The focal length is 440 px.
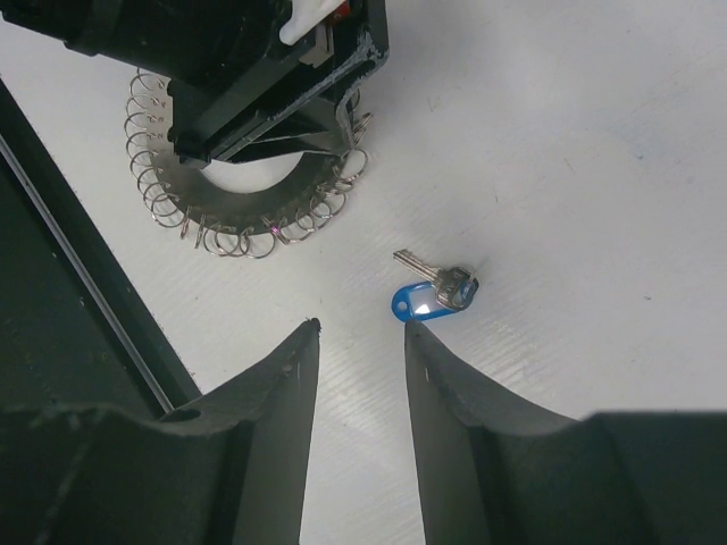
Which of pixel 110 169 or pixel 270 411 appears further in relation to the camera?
pixel 110 169

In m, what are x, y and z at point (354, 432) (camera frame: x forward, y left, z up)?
(0.276, 0.006, -0.096)

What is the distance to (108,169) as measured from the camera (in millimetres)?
302

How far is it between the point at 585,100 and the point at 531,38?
1.86 inches

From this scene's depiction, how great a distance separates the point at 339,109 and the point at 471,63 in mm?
119

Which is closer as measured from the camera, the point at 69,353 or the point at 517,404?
the point at 517,404

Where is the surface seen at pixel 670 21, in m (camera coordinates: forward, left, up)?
(0.236, -0.165, 0.138)

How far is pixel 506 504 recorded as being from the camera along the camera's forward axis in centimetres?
5.5

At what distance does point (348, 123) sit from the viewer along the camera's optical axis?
20.5cm

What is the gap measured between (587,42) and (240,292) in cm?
25.2

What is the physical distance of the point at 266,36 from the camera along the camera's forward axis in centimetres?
12.8

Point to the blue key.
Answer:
(437,293)

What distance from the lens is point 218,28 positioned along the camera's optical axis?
0.136 metres

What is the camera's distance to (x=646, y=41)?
239 mm

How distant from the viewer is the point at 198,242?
11.42 inches

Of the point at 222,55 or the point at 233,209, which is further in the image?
the point at 233,209

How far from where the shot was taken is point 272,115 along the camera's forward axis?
0.541 ft

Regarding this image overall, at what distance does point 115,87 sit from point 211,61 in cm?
20.5
